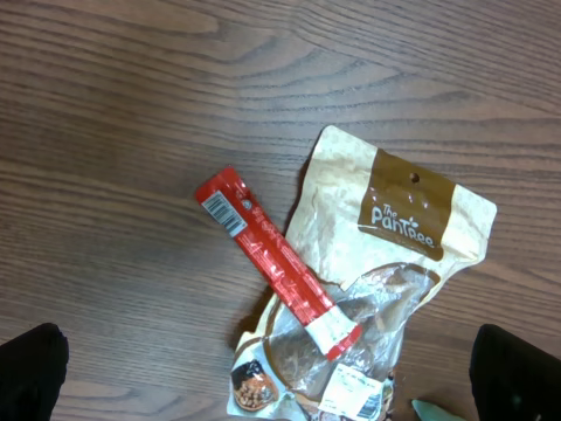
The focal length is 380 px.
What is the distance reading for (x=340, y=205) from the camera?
0.260 m

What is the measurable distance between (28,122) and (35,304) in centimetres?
12.9

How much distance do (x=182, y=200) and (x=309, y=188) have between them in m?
0.089

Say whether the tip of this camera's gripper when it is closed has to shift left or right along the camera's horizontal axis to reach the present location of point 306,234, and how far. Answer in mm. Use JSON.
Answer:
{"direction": "right", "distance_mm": 23}

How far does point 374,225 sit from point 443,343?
5.70 inches

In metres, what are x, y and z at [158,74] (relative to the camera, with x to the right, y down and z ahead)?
(-0.080, -0.089, 0.244)

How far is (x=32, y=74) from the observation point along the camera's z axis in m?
0.232

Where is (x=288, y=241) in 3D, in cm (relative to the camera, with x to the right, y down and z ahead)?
(0.5, 2.2, 27.1)

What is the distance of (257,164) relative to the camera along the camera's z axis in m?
0.267

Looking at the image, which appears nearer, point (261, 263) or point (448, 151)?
point (261, 263)

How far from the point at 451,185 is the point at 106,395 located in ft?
1.027

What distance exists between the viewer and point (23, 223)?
251 millimetres

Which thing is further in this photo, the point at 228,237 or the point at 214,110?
the point at 228,237

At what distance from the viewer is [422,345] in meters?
0.326

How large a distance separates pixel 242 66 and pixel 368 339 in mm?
216

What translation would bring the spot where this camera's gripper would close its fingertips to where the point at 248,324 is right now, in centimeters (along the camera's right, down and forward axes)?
(-2.0, 5.5, 20.0)

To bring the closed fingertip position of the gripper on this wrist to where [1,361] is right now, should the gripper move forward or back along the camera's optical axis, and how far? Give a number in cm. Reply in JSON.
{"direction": "back", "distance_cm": 2.8}

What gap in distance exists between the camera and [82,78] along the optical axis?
237 millimetres

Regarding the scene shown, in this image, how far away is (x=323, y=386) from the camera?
28.5 cm

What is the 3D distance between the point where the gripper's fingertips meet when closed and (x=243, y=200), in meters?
0.175

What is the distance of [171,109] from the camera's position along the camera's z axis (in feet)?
0.819

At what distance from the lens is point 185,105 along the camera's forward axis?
0.822 ft

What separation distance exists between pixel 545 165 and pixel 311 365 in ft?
0.783

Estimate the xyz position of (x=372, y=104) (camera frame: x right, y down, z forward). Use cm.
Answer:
(6.4, -7.5, 27.1)

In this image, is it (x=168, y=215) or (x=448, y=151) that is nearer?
(x=168, y=215)
